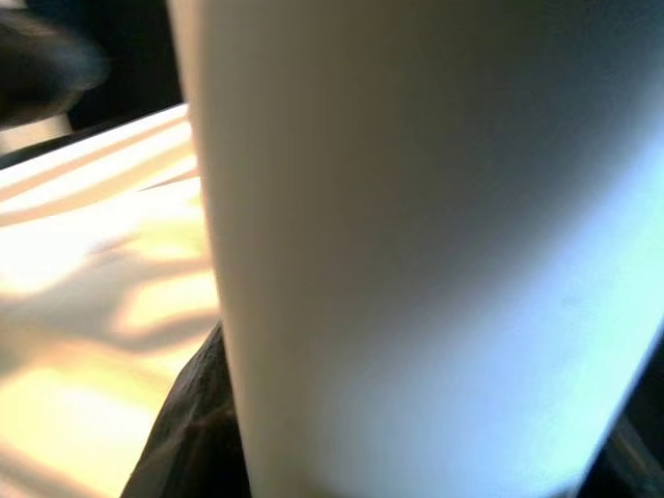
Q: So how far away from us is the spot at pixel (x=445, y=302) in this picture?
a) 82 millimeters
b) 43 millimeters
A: a
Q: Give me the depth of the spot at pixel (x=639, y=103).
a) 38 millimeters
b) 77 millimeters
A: a
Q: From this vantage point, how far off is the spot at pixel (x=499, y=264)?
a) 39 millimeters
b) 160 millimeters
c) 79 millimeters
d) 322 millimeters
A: c
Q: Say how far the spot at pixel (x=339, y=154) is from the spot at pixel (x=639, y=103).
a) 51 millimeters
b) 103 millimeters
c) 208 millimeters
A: a
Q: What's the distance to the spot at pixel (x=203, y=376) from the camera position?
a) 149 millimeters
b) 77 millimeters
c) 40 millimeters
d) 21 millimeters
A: b
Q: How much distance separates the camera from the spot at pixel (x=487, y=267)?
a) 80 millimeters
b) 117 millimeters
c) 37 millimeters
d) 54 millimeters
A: a
